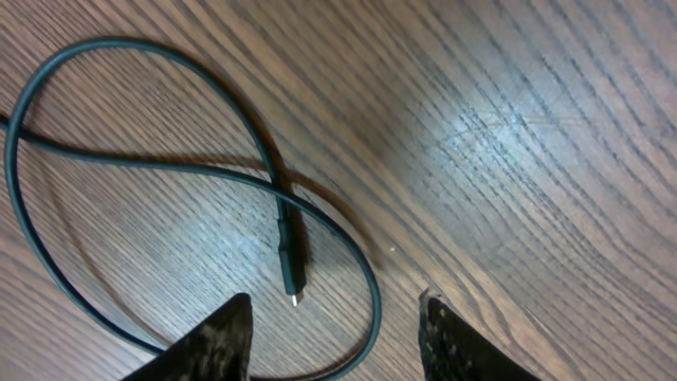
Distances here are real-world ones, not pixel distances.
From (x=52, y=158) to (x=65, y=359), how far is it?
0.12m

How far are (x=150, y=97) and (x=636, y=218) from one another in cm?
20.6

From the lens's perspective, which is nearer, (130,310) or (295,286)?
(295,286)

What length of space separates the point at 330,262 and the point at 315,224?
20 millimetres

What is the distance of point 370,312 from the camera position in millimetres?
166

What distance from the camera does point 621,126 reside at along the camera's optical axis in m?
0.13

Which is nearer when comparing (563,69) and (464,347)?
(464,347)

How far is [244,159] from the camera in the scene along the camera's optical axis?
148 mm

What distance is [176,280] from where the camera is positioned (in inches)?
6.77

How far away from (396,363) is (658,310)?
0.12m

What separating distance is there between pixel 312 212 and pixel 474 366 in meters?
0.10

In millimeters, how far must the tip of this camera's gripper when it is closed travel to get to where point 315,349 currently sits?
95

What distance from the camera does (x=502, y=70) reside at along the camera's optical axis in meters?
0.13

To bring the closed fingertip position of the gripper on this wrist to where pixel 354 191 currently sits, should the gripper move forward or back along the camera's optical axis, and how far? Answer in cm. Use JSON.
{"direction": "forward", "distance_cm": 5.2}

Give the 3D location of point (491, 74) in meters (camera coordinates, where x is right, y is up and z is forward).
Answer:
(0.056, 0.043, 0.127)

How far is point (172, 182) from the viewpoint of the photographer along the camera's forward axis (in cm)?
15.5

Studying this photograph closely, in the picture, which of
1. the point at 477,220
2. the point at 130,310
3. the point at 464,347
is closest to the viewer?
the point at 464,347

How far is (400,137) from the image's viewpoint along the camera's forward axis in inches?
5.43

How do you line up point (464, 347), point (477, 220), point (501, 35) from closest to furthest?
1. point (464, 347)
2. point (501, 35)
3. point (477, 220)

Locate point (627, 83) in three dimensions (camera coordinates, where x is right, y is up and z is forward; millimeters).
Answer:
(105, 39, 124)

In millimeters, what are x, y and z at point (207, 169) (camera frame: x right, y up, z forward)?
(-57, 9, 149)

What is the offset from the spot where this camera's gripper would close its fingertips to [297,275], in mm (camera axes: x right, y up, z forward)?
(-18, -5, 61)

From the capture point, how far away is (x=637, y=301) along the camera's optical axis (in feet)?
0.49

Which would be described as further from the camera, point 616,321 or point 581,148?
point 616,321

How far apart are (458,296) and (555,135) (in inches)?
3.16

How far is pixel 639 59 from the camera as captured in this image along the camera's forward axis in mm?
121

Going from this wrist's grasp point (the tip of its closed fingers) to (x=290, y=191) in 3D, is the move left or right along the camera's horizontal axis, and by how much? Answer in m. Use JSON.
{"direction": "left", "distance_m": 0.021}
